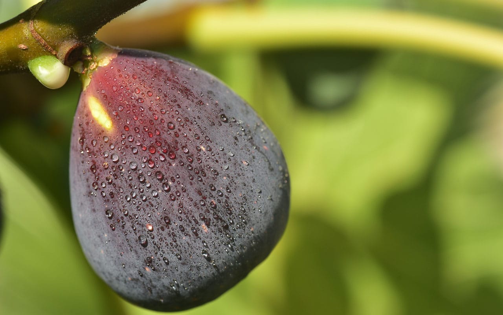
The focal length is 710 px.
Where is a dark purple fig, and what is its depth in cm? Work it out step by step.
Position in the image: (172, 181)
Edges: (126, 50), (213, 298)
Size in pixels = √((213 − 126)² + (298 − 50)²) = 263 px
True size ≈ 5.1 cm
Distance = focal length × true size ÷ size in pixels = 710 × 5.1 ÷ 263 = 13.8 cm
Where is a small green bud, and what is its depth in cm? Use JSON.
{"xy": [49, 71], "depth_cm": 12.4}
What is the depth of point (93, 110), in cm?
13.6
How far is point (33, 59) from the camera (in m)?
0.124
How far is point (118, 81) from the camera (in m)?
0.136
